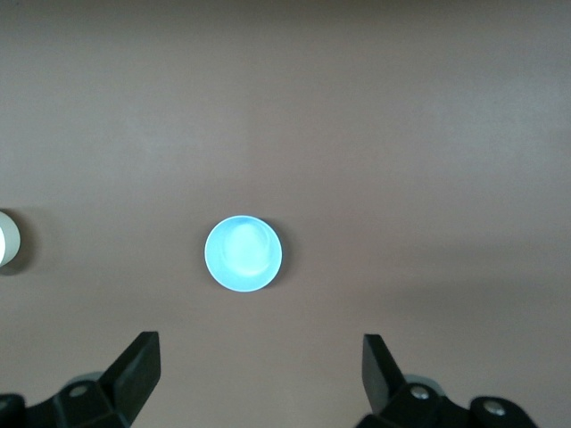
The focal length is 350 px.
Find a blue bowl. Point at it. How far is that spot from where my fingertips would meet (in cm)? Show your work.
Where the fingertips would meet: pixel (264, 341), depth ≈ 16.4 cm
Blue bowl: pixel (243, 254), depth ≈ 57.6 cm
Ahead = object depth − fingertip depth = 57.6 − 16.4 = 41.2 cm
Right of the fingertips ≈ -6.3 cm
Down from the fingertips ≈ 0.6 cm
Total distance = √(ahead² + right² + down²) = √(41.2² + (-6.3)² + 0.6²) = 41.7 cm
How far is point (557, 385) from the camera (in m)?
0.568
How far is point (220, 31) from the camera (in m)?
0.541
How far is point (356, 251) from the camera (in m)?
0.566
